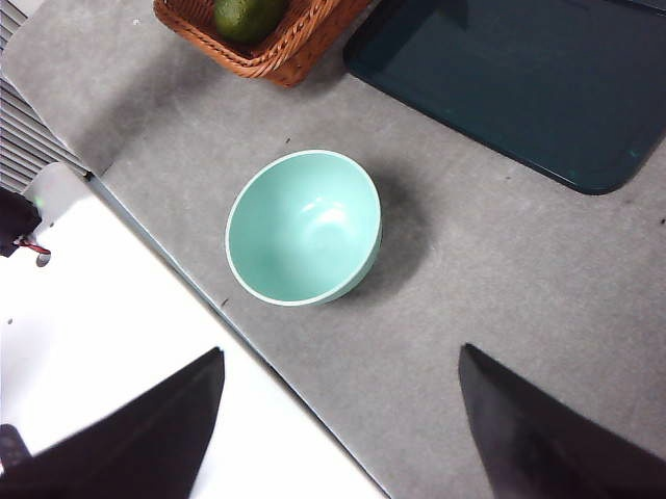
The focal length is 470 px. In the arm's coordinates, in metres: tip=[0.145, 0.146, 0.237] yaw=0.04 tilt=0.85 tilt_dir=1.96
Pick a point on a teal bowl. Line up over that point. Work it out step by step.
Teal bowl: pixel (304, 224)
Going straight down, the gripper lands at: (458, 419)
Error right in the picture ≈ -0.110 m
Error up in the picture ≈ 0.155 m
Picture right, in the arm's axes = (cos(yaw), sin(yaw)) = (cos(0.04), sin(0.04)) = (0.999, 0.040)
Picture up, in the arm's axes = (-sin(yaw), cos(yaw)) = (-0.040, 0.999)
Move = error right × picture right + error up × picture up = -0.110 × (0.999, 0.040) + 0.155 × (-0.040, 0.999) = (-0.116, 0.150) m
Target = tip + move = (0.145, 0.146) + (-0.116, 0.150) = (0.029, 0.296) m
Length of the move = √((-0.116)² + 0.150²) = 0.190 m
Lined up to begin with (within 0.02 m)? 0.190 ≥ 0.02, so no
